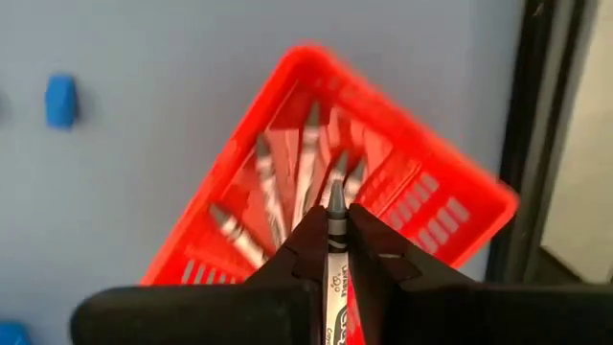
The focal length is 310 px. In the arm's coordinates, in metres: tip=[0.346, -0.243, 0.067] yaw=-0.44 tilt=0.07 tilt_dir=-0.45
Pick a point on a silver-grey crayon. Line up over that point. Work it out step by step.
Silver-grey crayon: pixel (264, 167)
Spot straight below the gripper: (318, 163)
Gap right in the picture ≈ -0.028 m
Gap up in the picture ≈ 0.001 m
Picture right, in the arm's axes = (cos(yaw), sin(yaw)) = (cos(-0.44), sin(-0.44)) = (0.905, -0.426)
Picture up, in the arm's axes = (-sin(yaw), cos(yaw)) = (0.426, 0.905)
Move = gap right × picture right + gap up × picture up = -0.028 × (0.905, -0.426) + 0.001 × (0.426, 0.905) = (-0.025, 0.013) m
Goal = tip + move = (0.346, -0.243) + (-0.025, 0.013) = (0.321, -0.230) m
Distance to move = √((-0.025)² + 0.013²) = 0.028 m
Already lined up (within 0.02 m)? 0.028 ≥ 0.02, so no
